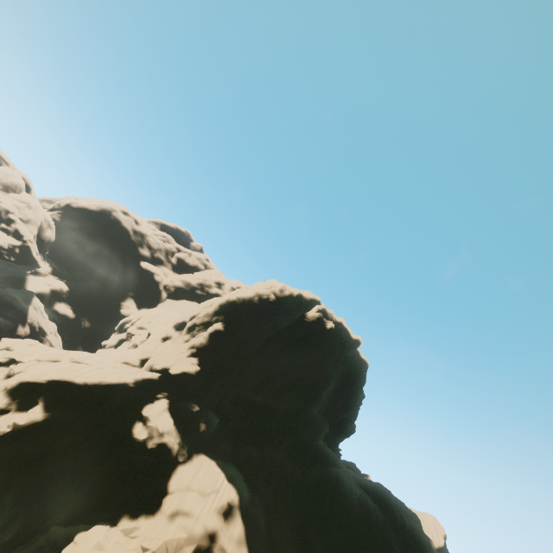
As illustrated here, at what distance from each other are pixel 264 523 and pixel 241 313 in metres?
21.7

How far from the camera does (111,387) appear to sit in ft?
83.1

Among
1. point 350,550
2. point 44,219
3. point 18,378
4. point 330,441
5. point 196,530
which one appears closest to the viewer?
point 196,530

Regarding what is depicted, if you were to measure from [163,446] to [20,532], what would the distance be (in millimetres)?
9762

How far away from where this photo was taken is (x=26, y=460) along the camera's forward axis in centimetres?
2033

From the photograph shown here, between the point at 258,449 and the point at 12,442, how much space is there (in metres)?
23.5

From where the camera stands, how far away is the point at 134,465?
81.5 ft

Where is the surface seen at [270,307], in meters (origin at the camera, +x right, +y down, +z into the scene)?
(-0.78, 4.26, 38.41)

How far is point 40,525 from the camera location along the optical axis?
19609mm

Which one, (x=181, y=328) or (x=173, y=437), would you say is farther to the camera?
(x=181, y=328)

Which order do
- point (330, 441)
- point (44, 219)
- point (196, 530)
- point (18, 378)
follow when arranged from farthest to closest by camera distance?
point (44, 219) → point (330, 441) → point (18, 378) → point (196, 530)

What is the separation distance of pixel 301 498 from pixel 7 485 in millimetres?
27994

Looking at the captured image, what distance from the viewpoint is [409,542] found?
1356 inches

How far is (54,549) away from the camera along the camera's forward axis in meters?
18.2

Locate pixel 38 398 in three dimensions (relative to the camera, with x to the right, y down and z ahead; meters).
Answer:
(-19.52, 10.03, 22.67)

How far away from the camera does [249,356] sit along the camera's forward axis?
36625 mm

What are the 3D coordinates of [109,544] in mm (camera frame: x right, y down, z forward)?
(-11555, 18542, 19109)

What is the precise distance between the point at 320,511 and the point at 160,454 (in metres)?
20.8

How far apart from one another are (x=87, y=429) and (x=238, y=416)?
15.9 metres

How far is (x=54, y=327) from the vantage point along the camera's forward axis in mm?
68625

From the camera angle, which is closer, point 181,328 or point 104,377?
point 104,377

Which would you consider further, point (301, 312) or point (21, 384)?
point (301, 312)

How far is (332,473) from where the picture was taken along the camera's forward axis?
3619 centimetres
